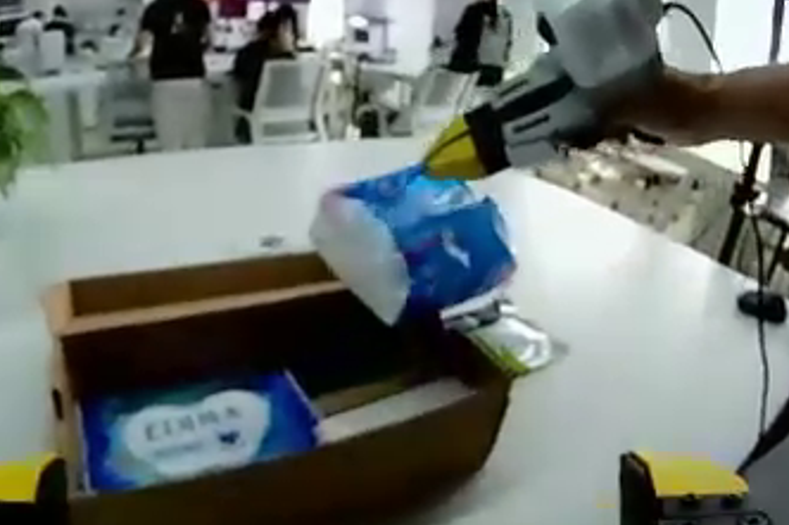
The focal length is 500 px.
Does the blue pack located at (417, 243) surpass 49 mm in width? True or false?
True.
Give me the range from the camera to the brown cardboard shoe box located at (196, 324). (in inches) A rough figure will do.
I'd say 14 in.
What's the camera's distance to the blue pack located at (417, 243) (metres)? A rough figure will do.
It's roughly 0.31 m from the lens.
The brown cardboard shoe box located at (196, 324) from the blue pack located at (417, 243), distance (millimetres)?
approx 179 mm
